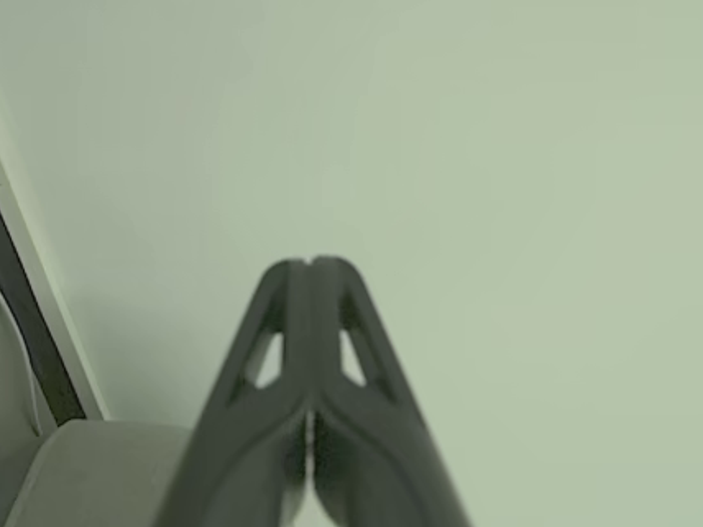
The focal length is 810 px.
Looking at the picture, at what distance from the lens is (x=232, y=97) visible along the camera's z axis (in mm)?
618

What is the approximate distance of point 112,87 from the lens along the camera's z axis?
62.3 centimetres

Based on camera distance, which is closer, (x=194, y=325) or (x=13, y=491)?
(x=13, y=491)

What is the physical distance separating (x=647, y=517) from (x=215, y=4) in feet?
2.243

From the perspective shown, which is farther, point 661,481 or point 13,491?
point 661,481

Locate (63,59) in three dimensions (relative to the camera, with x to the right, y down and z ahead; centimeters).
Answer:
(-22.5, -16.0, 61.2)

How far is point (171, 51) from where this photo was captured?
597 millimetres

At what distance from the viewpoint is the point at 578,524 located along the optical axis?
0.904 metres

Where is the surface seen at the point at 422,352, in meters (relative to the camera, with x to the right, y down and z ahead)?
(0.066, 0.083, 0.764)

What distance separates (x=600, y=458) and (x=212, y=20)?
0.566 metres

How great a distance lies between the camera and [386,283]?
718 millimetres

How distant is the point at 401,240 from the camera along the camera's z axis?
68.7 centimetres

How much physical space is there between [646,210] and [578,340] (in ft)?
0.477

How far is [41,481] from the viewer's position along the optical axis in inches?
25.41

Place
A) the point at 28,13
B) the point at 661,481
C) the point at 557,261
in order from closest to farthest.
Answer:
1. the point at 28,13
2. the point at 557,261
3. the point at 661,481

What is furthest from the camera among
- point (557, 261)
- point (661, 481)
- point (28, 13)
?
point (661, 481)

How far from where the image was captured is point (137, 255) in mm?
733

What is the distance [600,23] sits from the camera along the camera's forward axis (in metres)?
0.553

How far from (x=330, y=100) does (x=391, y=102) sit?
4.6cm

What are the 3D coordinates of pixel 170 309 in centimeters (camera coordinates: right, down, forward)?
(-17.6, 4.5, 77.3)

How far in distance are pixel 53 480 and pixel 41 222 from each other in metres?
0.231

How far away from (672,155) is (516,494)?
1.420 ft
